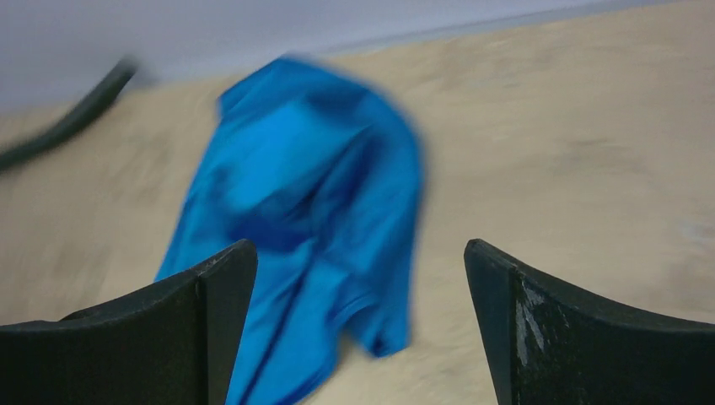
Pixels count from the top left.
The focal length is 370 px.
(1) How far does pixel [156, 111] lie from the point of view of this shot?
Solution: 463 mm
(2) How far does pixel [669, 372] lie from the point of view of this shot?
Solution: 52 mm
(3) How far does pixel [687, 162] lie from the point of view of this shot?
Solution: 320 mm
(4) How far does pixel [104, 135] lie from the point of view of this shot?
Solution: 464 mm
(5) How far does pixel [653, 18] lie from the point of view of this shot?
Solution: 383 mm
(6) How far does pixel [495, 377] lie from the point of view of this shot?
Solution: 117 mm
